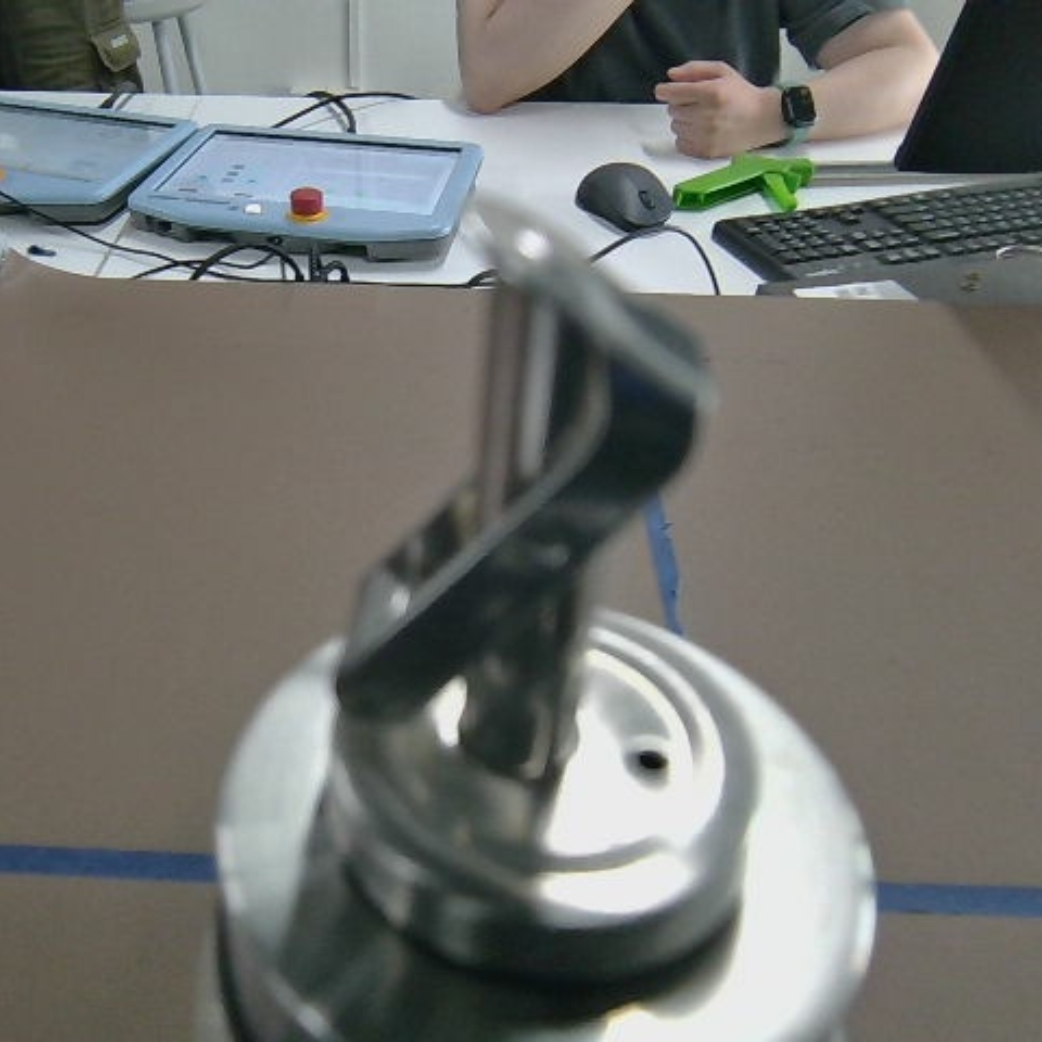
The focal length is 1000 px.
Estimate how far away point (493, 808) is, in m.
0.175
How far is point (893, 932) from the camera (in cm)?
30.4
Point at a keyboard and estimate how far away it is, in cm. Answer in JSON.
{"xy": [869, 237], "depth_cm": 88.0}
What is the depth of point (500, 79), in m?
1.156
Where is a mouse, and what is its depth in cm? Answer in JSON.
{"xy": [619, 194], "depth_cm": 94.1}
